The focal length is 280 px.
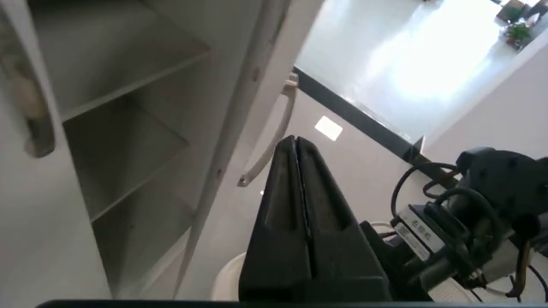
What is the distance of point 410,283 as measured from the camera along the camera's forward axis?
25.8 cm

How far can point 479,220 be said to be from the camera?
9.18 inches

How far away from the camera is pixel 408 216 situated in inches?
8.97

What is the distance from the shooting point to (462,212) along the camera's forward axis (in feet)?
0.788

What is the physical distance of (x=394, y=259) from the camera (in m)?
0.270

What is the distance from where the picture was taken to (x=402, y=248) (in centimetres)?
27.0

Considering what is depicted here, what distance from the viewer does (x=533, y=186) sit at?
21.9 cm

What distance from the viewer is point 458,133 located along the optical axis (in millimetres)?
1307

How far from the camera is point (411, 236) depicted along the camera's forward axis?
0.740 ft
